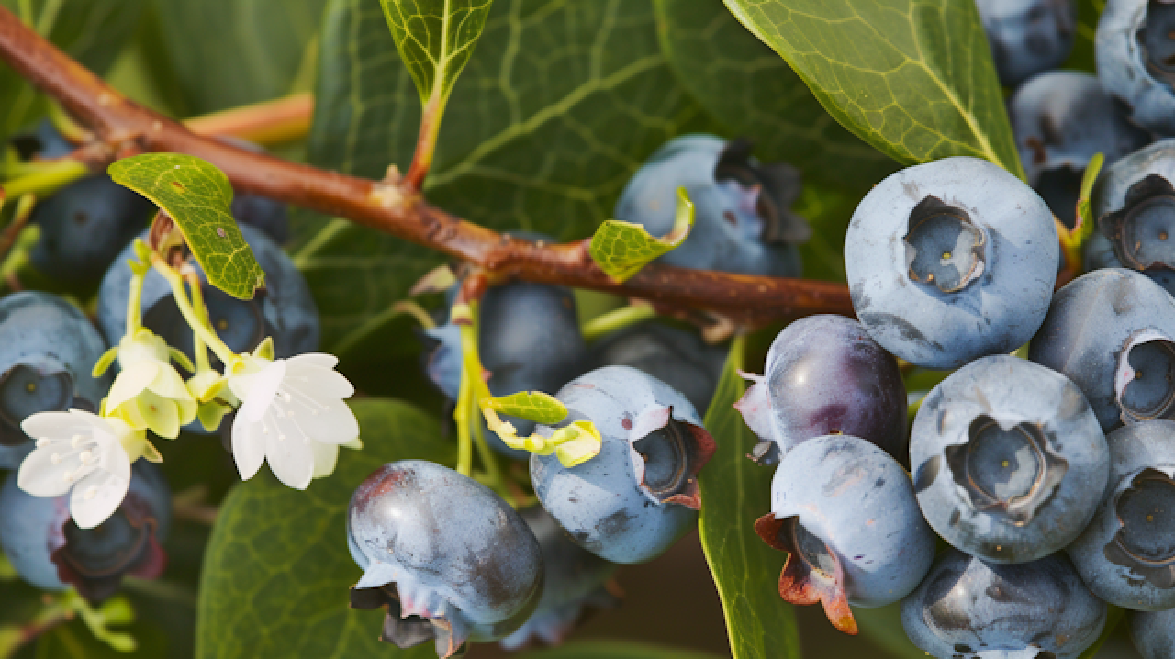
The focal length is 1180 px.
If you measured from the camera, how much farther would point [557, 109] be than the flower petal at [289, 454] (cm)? 3.3 cm
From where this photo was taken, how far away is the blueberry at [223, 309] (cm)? 8.9 cm
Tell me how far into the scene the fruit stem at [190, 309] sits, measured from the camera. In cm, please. 7.8 cm
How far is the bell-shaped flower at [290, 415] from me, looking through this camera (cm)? 8.2 cm
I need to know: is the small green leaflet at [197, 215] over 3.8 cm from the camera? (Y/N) Y
